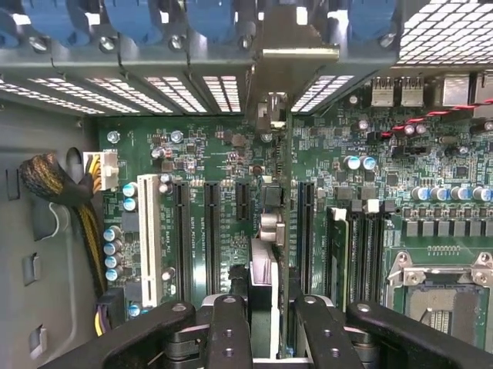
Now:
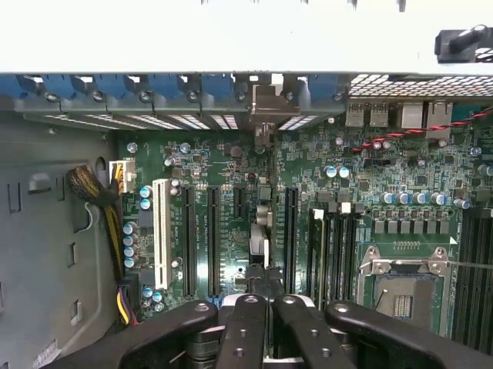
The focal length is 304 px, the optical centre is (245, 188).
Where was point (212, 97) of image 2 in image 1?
[204, 40]
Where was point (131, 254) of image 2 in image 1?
[113, 265]
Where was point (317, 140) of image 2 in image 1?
[336, 125]
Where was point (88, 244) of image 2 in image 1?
[57, 255]
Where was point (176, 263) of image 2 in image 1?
[167, 275]
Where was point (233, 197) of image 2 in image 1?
[236, 195]
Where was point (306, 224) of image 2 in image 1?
[323, 226]
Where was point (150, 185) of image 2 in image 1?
[135, 181]
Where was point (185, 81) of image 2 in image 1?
[165, 20]
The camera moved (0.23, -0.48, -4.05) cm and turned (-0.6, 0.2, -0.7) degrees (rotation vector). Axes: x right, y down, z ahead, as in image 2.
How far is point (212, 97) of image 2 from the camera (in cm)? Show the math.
Match in image 1: (204, 40)
Lens distortion: small
Without the rotation = (204, 40) rotated by (0.6, -0.2, 0.7) degrees = (205, 35)
Parallax in y = 35 - 97 = -62 px
Pixels from centre = 35 - 188 = -153 px
Depth = (focal length * move down - pixels from centre * move ahead) / parallax = (304 * (-0.48) - (-153) * (-4.05)) / (-62) = (-145.92 - 619.65) / (-62) = -765.57 / (-62) = 12.3 cm
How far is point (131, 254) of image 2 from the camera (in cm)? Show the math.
Match in image 1: (113, 265)
Lens distortion: small
Without the rotation = (113, 265) rotated by (0.6, -0.2, 0.7) degrees = (111, 260)
Parallax in x = 111 - 131 = -20 px
Pixels from centre = 111 - 245 = -134 px
Depth = (focal length * move right - pixels from centre * move ahead) / parallax = (304 * 0.23 - (-134) * (-4.05)) / (-20) = (69.92 - 542.7) / (-20) = -472.78 / (-20) = 23.6 cm
